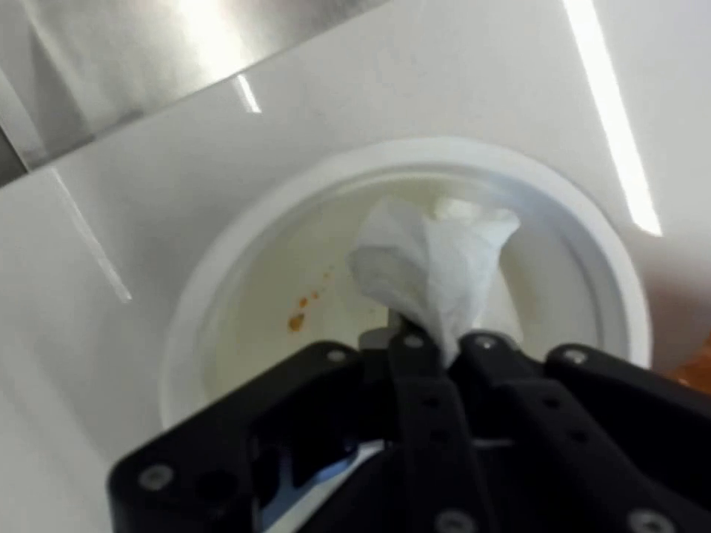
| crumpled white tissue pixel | x=430, y=259 |
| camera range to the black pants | can't see any black pants |
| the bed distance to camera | no bed in this image |
